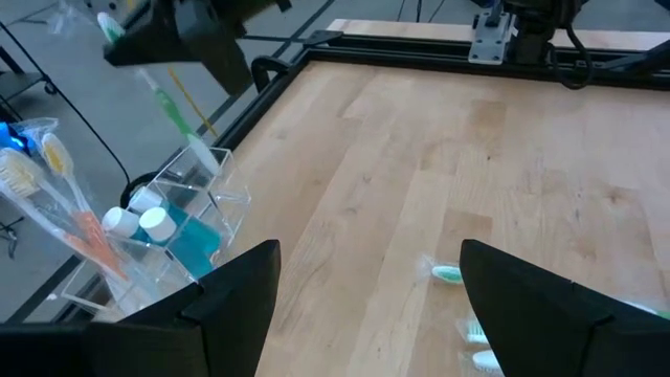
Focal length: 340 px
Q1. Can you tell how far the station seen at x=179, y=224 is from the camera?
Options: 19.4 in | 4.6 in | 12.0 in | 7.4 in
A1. 12.0 in

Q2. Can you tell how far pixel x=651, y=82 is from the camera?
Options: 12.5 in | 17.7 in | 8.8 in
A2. 17.7 in

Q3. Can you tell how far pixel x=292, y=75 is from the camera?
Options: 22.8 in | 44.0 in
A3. 22.8 in

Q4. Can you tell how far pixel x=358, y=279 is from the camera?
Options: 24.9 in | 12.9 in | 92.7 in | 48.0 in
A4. 12.9 in

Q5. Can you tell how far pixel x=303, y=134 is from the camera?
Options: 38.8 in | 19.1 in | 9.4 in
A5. 19.1 in

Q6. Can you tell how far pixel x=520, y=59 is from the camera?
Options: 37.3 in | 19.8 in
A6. 19.8 in

